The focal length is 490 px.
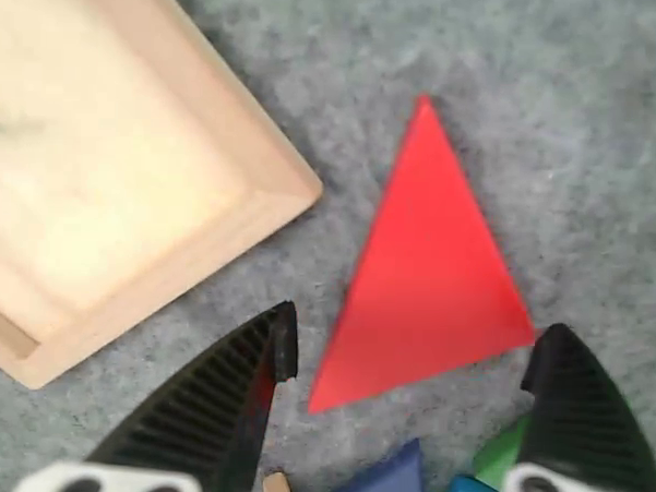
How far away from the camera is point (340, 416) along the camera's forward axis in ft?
0.53

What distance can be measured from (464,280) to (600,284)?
0.04 meters

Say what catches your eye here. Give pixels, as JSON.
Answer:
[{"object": "red triangle", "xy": [425, 273]}]

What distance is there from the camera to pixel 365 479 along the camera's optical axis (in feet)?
0.56

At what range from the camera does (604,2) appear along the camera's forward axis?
92mm

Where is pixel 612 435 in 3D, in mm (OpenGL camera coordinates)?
(48, -32, -82)

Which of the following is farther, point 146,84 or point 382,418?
point 382,418

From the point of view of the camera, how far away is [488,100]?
0.10 m

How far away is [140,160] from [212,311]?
48 millimetres

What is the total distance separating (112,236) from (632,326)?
139 millimetres

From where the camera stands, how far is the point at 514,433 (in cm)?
14.8

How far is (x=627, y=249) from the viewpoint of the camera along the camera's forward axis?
0.12 meters

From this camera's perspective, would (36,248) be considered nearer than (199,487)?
No

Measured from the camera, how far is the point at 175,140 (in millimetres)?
115

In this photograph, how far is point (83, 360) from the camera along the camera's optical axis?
0.16 m

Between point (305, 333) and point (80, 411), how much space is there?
0.09 metres

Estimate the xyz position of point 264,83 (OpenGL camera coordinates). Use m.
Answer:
(-0.014, 0.036, -0.108)

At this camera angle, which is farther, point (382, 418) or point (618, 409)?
point (382, 418)
